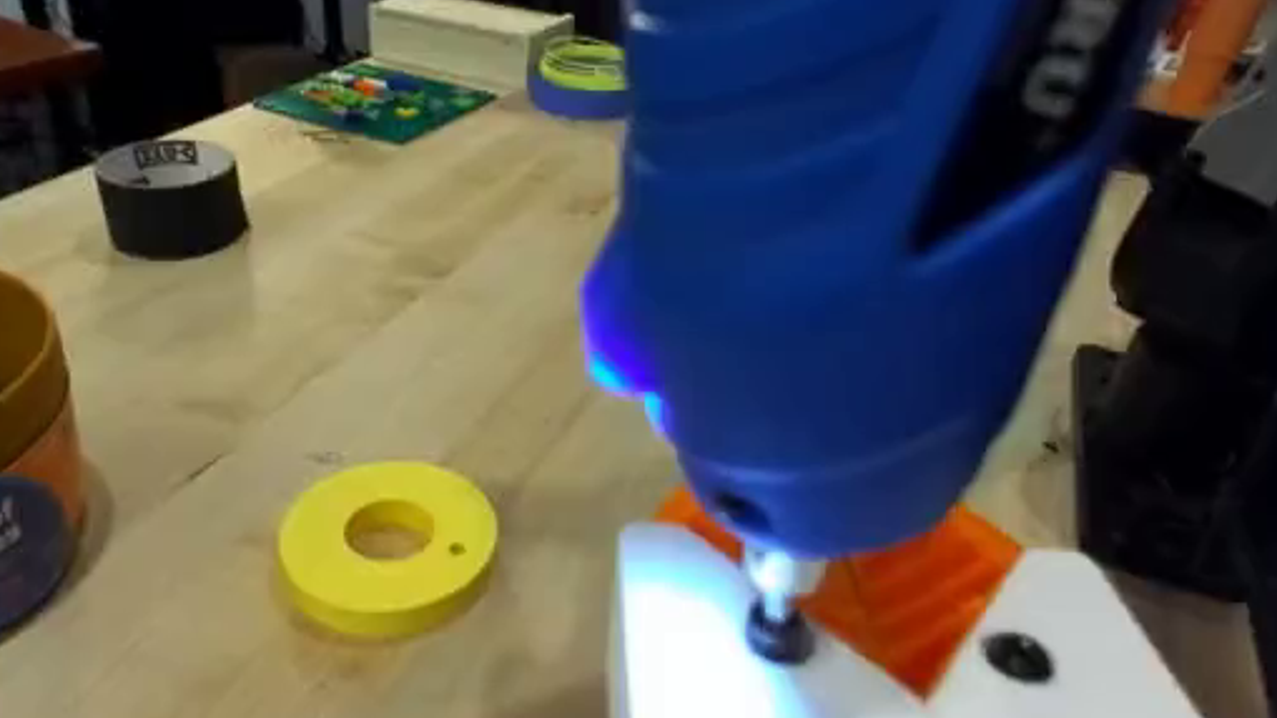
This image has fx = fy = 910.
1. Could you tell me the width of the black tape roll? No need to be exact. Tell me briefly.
Roughly 8 cm.
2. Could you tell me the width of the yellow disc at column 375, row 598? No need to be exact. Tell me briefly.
Roughly 8 cm.
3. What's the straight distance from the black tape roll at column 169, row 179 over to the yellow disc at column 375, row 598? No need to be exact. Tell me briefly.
roughly 36 cm
